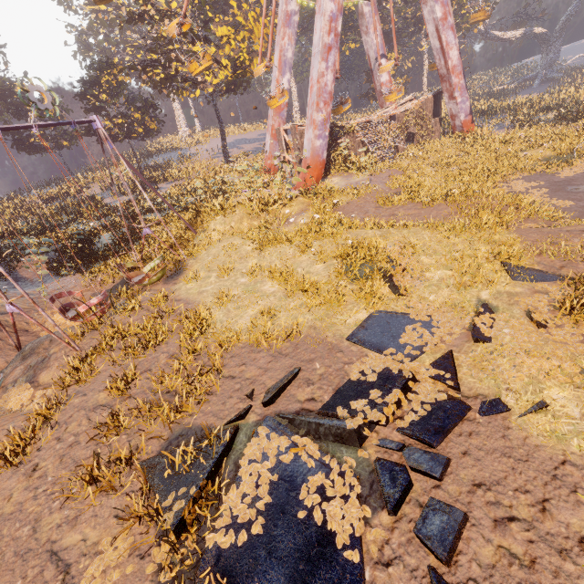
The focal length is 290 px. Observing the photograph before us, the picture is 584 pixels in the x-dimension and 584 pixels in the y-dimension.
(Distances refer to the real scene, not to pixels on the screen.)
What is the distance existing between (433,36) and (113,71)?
30356 mm

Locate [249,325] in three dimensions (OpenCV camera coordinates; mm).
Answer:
(-1216, 954, 8367)

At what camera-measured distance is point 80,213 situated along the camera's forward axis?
2733 centimetres

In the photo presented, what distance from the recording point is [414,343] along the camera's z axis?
6.52 meters

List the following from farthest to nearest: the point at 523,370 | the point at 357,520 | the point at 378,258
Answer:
the point at 378,258, the point at 523,370, the point at 357,520

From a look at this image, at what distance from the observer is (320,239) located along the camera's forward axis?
1145cm

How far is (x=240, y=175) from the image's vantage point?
2944 centimetres

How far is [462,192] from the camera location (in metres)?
12.3

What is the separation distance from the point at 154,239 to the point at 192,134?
2367 inches

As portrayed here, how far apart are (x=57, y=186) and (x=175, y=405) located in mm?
47194

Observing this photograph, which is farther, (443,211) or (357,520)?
(443,211)

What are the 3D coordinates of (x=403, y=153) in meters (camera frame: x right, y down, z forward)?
(8.72, -10.79, 22.78)

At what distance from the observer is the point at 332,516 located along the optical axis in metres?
3.96

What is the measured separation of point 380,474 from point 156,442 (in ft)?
13.7

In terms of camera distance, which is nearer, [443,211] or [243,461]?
[243,461]

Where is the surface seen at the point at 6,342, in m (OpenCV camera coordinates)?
(-10.80, 1.92, 11.06)

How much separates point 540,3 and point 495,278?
8120 cm

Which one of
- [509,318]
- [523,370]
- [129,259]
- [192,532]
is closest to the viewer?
[192,532]

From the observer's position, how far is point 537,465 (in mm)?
4133

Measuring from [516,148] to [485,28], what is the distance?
2047 inches

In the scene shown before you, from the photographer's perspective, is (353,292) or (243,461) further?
(353,292)

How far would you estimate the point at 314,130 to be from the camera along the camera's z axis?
63.1ft

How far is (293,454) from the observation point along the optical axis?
465 cm
